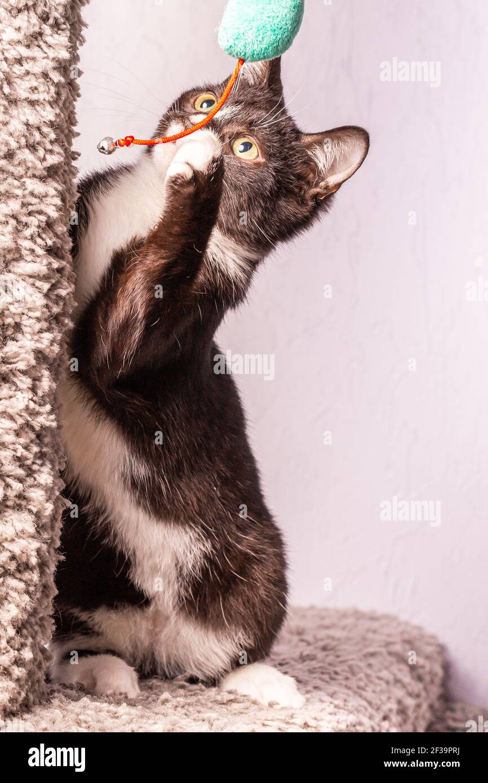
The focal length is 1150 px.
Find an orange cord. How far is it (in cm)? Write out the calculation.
Location: (194, 127)
Edge pixels: (118, 146), (244, 62)
Apparent size = √((244 − 118)² + (146 − 62)²) = 151 px
Real size ≈ 6.8 cm
Depth = focal length × real size / apparent size = 1150 × 6.8 / 151 = 51.8 cm
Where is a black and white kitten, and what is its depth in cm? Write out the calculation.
Location: (173, 397)
Edge pixels: (136, 694), (248, 64)
Apparent size = √((248 − 136)² + (694 − 64)²) = 640 px
Real size ≈ 33.6 cm
Depth = focal length × real size / apparent size = 1150 × 33.6 / 640 = 60.4 cm
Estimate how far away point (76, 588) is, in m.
0.588
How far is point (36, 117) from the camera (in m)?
0.490
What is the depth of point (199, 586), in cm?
61.6
